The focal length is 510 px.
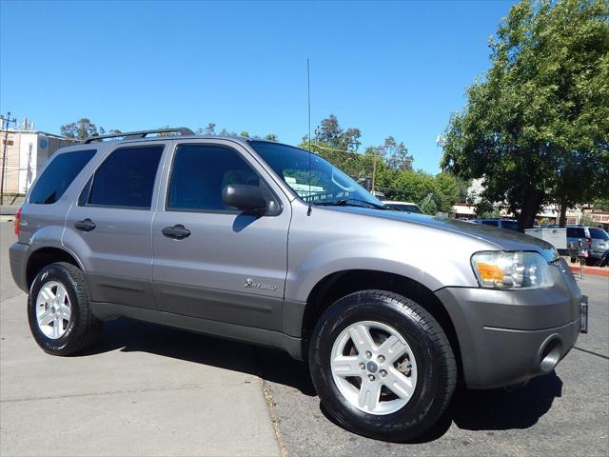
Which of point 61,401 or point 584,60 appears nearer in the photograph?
point 61,401

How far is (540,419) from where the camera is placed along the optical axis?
3357mm

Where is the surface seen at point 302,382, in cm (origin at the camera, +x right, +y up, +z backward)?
(-2, -121, -399)

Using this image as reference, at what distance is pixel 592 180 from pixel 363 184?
12.4 metres

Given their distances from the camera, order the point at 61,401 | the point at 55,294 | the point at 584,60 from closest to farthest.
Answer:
the point at 61,401
the point at 55,294
the point at 584,60

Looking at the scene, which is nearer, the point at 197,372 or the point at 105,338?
the point at 197,372

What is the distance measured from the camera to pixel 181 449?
2.83 metres

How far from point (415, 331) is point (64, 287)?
3.06 m

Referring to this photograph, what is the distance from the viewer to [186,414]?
129 inches

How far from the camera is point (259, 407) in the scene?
11.2ft

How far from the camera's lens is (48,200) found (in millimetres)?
4664

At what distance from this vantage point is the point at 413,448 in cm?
291

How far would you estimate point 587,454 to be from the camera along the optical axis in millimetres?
2881

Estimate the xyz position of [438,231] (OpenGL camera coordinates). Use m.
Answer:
(0.77, -0.02, -2.91)

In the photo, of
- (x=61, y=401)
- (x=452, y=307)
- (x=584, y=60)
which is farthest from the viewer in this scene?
(x=584, y=60)

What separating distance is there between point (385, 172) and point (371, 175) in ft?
41.4

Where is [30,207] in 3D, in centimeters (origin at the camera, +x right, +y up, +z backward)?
(-256, 20, -474)

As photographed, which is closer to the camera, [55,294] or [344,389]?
[344,389]

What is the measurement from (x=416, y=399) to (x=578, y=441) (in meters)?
1.09

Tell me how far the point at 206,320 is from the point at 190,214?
77 cm

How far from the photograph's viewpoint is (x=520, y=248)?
290 cm

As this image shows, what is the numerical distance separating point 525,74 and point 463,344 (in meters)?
14.7

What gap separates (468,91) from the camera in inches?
648
